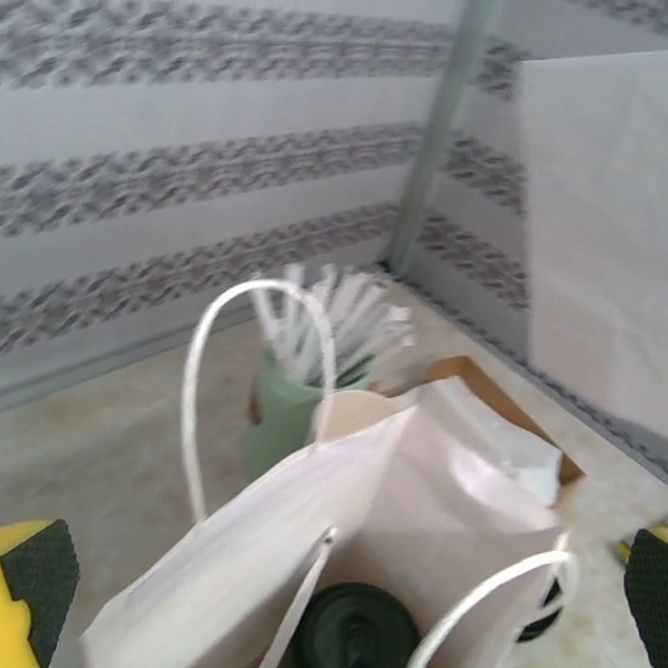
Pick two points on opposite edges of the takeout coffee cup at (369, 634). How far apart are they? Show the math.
Actual size ≈ 8.1 cm
Opposite edges: (295, 634), (418, 634)
Apparent size = 418 - 295 = 123 px
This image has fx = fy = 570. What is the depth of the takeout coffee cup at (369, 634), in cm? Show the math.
Distance from the camera = focal length * actual size / apparent size = 570 * 8.1 / 123 = 37.5 cm
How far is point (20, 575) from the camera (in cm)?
8.1
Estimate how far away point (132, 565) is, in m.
0.488
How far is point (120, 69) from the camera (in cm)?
50.2
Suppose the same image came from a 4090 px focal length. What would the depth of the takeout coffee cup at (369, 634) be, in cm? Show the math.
Distance from the camera = focal length * actual size / apparent size = 4090 * 8.1 / 123 = 269.3 cm
